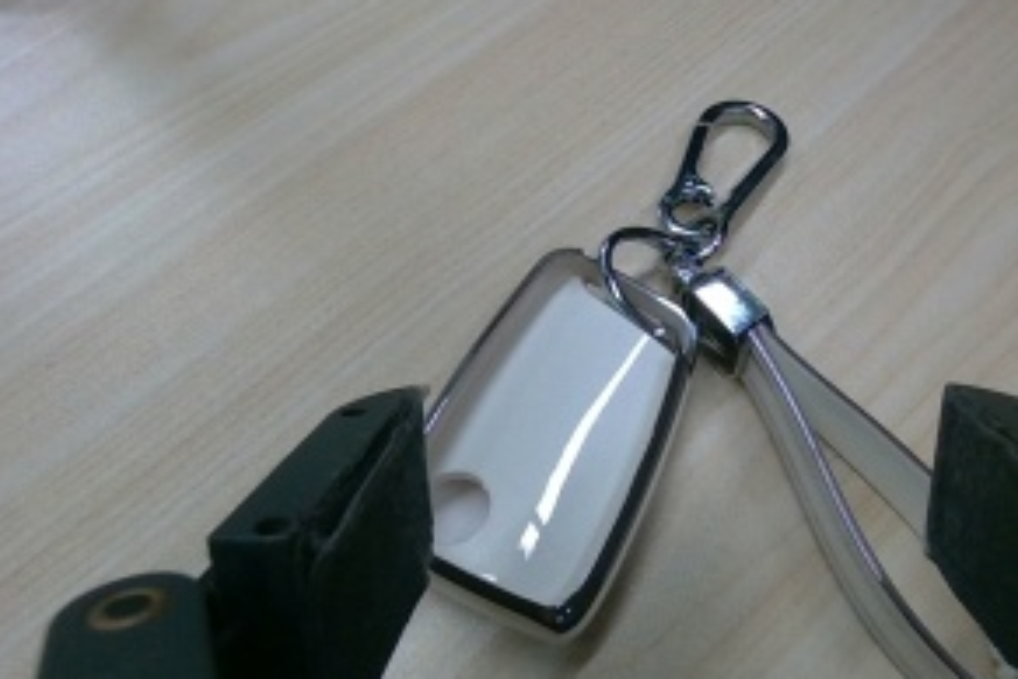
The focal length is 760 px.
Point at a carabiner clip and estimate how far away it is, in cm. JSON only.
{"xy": [690, 215], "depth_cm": 16.7}
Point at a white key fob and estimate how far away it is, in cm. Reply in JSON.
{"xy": [554, 414], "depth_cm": 13.7}
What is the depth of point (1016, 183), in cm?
17.5
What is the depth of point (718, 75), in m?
0.190
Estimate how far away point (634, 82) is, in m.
0.188
